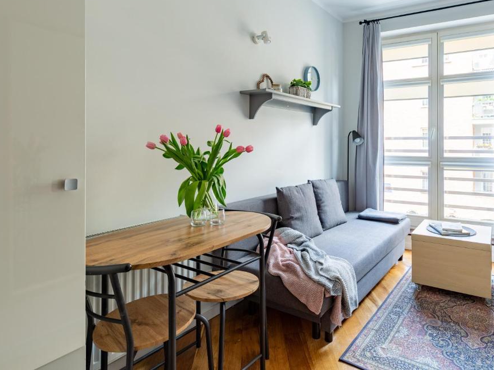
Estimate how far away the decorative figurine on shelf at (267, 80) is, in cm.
286.1
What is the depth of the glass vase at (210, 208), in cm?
176.6
